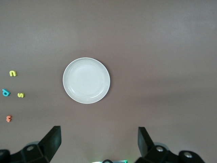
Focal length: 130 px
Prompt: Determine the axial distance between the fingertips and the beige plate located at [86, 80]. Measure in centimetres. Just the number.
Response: 41.1

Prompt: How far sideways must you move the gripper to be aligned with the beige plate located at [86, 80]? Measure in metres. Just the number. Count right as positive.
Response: -0.085

